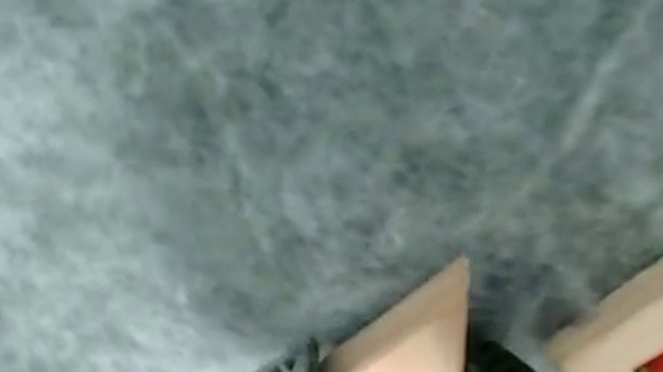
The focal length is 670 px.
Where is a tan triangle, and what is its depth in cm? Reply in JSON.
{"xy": [413, 369], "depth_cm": 11.4}
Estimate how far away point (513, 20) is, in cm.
9.8
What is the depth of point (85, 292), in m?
0.117
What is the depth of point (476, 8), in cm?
9.7
